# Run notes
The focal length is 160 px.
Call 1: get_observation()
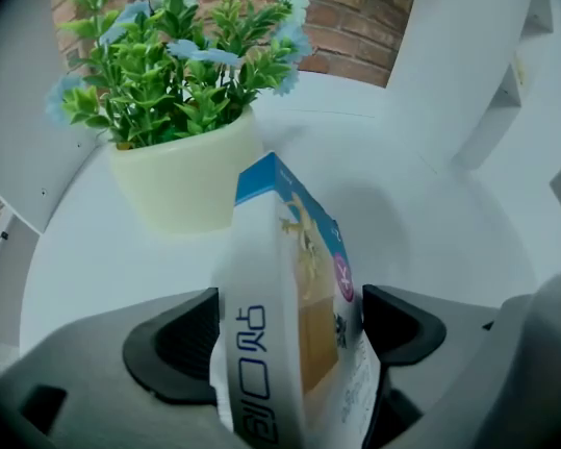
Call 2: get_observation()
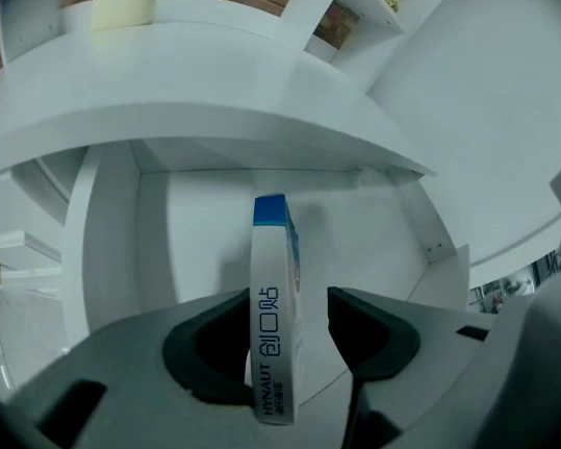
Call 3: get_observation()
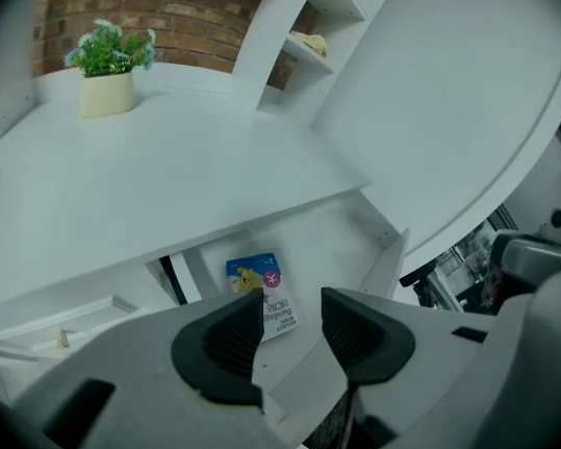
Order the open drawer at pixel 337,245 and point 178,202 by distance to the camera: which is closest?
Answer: point 178,202
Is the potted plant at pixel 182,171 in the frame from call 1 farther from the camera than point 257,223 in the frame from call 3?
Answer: no
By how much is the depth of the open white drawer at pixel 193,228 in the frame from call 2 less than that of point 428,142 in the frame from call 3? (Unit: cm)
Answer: 32.0 cm
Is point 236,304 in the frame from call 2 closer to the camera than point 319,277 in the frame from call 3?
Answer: yes
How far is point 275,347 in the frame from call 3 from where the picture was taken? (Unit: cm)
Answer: ~21.6 cm
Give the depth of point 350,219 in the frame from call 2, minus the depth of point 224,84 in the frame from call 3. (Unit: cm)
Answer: -20.3 cm
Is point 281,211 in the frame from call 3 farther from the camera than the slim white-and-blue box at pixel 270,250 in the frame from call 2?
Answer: yes
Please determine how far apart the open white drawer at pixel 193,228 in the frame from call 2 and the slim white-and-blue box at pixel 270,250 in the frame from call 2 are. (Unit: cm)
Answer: ~10.0 cm
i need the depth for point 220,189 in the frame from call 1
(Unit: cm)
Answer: ~9.6 cm
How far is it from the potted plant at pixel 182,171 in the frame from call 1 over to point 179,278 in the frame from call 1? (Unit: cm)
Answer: ~7.3 cm
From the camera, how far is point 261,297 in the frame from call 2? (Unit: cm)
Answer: ~7.6 cm
